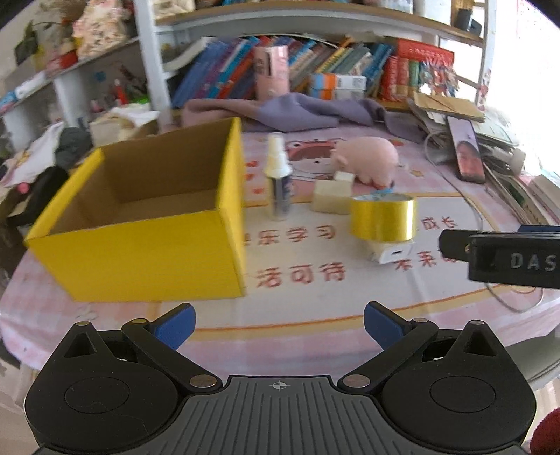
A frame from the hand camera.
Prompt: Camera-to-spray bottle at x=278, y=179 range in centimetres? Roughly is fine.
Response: 30 cm

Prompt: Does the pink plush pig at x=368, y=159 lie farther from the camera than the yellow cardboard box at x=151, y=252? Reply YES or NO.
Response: YES

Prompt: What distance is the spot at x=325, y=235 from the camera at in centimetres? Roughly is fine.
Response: 33 cm

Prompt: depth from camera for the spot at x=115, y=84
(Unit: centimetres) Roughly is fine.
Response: 52 cm

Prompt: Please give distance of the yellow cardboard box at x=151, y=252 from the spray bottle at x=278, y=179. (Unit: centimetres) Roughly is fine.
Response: 17 cm

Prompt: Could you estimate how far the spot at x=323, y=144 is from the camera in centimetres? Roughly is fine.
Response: 52 cm

